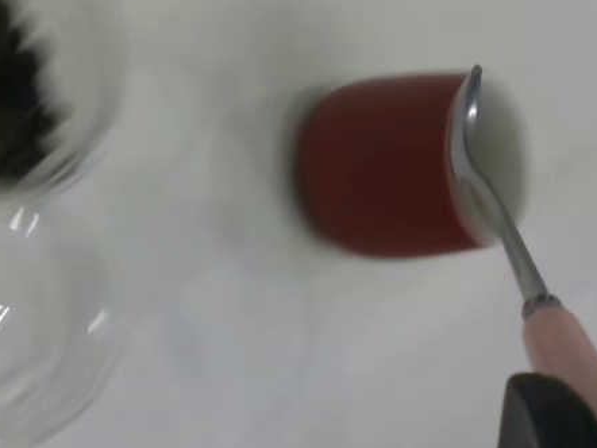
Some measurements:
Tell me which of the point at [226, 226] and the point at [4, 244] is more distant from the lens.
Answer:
The point at [226, 226] lies farther out.
